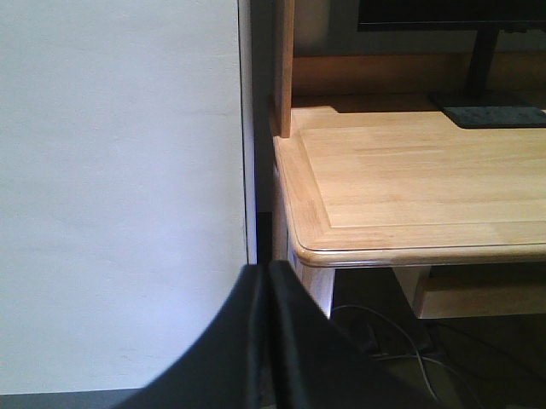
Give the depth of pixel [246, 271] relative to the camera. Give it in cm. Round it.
11 centimeters
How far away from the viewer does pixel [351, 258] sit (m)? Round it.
0.45 meters
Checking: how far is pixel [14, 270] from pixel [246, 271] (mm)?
854 millimeters
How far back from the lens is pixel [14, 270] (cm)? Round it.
81 centimeters
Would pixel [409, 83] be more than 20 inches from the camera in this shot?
yes
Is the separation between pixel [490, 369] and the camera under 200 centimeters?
yes
